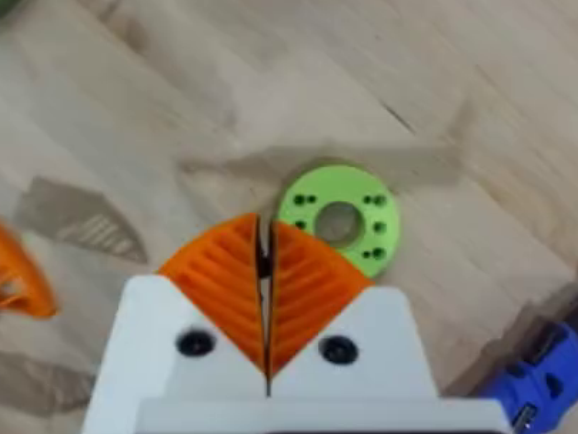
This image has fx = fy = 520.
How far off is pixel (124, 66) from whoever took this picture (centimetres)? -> It's roughly 37.8 centimetres from the lens.
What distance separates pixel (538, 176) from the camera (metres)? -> 0.409 metres or so.
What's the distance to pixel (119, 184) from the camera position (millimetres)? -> I'd say 388 millimetres.
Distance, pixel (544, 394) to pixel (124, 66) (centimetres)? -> Roughly 38.6 centimetres.
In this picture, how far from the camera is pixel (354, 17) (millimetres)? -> Somewhere near 385 millimetres.
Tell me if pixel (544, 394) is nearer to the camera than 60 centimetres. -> Yes
